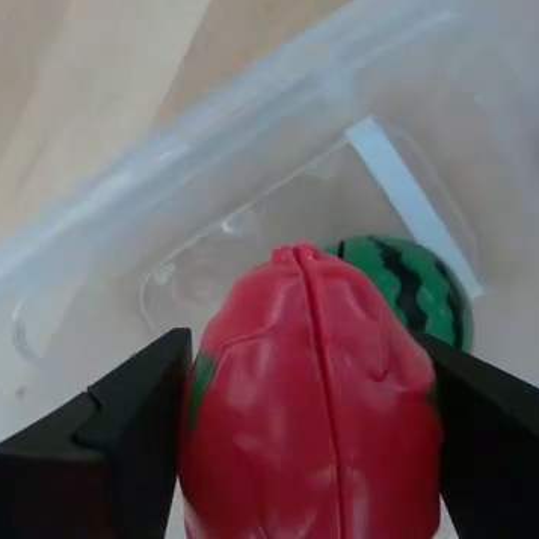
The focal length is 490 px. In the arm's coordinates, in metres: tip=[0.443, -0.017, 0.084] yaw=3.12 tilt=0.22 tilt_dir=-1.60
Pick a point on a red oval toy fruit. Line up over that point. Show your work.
Red oval toy fruit: at (310, 396)
Where the gripper would land: (305, 357)
Gap right in the image ≈ -0.002 m
Gap up in the image ≈ 0.004 m
Image right, in the arm's axes = (cos(yaw), sin(yaw)) = (cos(3.12), sin(3.12)) = (-1.000, 0.022)
Image up, in the arm's axes = (-sin(yaw), cos(yaw)) = (-0.022, -1.000)
Move = gap right × image right + gap up × image up = -0.002 × (-1.000, 0.022) + 0.004 × (-0.022, -1.000) = (0.002, -0.004) m
Goal = tip + move = (0.443, -0.017) + (0.002, -0.004) = (0.445, -0.021) m
Length of the move = √(0.002² + (-0.004)²) = 0.004 m
Lined up before moving (within 0.02 m)? 0.004 < 0.02, so yes
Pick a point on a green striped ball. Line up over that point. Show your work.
Green striped ball: at (408, 283)
Where the gripper would land: (305, 357)
Gap right in the image ≈ 0.034 m
Gap up in the image ≈ 0.011 m
Image right, in the arm's axes = (cos(yaw), sin(yaw)) = (cos(3.12), sin(3.12)) = (-1.000, 0.022)
Image up, in the arm's axes = (-sin(yaw), cos(yaw)) = (-0.022, -1.000)
Move = gap right × image right + gap up × image up = 0.034 × (-1.000, 0.022) + 0.011 × (-0.022, -1.000) = (-0.034, -0.010) m
Goal = tip + move = (0.443, -0.017) + (-0.034, -0.010) = (0.409, -0.027) m
Length of the move = √((-0.034)² + (-0.010)²) = 0.035 m
Lined up before moving (within 0.02 m)? 0.035 ≥ 0.02, so no
